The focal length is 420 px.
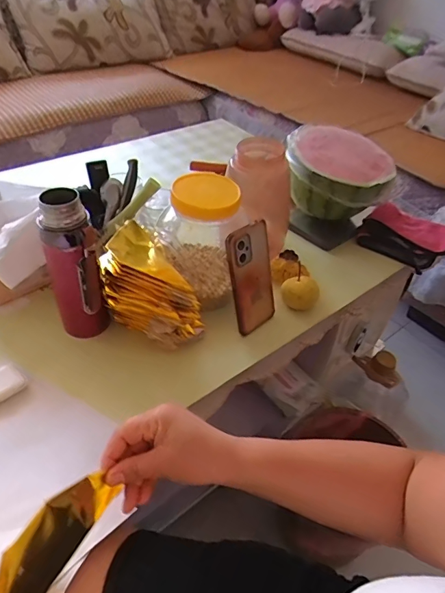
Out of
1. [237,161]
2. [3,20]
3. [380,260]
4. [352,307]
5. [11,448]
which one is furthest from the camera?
[3,20]

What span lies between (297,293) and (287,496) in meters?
0.33

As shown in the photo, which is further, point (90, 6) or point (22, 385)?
point (90, 6)

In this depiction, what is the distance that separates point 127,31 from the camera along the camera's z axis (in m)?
1.72

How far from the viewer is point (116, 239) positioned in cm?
59.1

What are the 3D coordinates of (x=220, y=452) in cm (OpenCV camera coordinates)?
(-0.2, 14.5, 38.8)

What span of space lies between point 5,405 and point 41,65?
1.63 m

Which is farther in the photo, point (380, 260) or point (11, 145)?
point (11, 145)

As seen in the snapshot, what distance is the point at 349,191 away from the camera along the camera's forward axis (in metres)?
0.74

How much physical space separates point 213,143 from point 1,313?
74.5cm

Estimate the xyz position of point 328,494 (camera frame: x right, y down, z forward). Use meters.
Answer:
(0.102, 0.191, 0.403)

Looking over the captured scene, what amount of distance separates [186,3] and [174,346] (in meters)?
1.91

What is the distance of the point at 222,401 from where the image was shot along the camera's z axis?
0.60 meters

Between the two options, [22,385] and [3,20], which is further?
[3,20]

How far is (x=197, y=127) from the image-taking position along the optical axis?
1.19 metres

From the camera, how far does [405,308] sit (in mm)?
1396

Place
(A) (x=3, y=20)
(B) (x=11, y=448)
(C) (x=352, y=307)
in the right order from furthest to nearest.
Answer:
(A) (x=3, y=20), (C) (x=352, y=307), (B) (x=11, y=448)

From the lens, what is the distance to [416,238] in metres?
0.83

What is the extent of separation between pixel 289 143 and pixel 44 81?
1359 mm

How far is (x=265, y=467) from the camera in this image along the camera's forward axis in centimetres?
39.8

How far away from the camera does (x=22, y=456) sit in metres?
0.48

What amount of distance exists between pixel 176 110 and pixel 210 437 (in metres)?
1.47

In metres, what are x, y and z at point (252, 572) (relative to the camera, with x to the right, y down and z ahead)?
(0.034, 0.311, 0.472)
